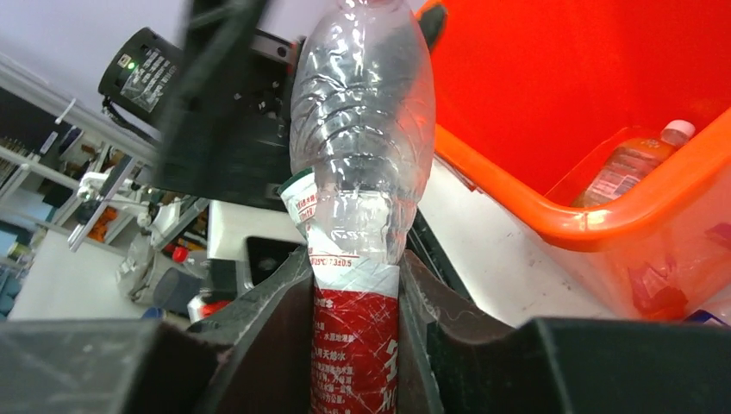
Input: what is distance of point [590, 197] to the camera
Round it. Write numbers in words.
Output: Fifty-six centimetres.
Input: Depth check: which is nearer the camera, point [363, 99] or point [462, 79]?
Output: Point [363, 99].
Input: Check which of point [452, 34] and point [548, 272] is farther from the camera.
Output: Point [548, 272].
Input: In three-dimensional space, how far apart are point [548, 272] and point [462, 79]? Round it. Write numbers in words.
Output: Thirty-two centimetres.
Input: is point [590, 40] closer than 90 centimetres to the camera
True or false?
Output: True.
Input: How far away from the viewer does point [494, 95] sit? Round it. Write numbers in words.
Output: Forty-five centimetres.
